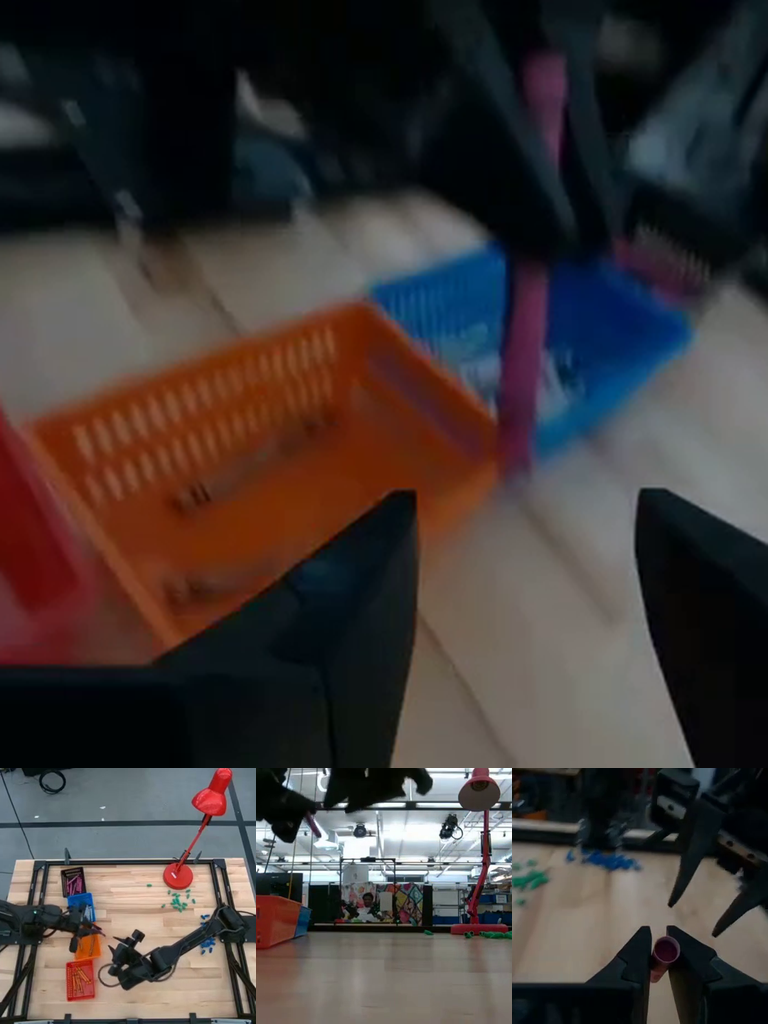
The forward offset of the blue basket seen at column 596, row 325 from the gripper's fingertips along the gripper's pointing direction is 31.3 cm.
Aligning the TCP with the blue basket seen at column 596, row 325 requires a shift to the right.
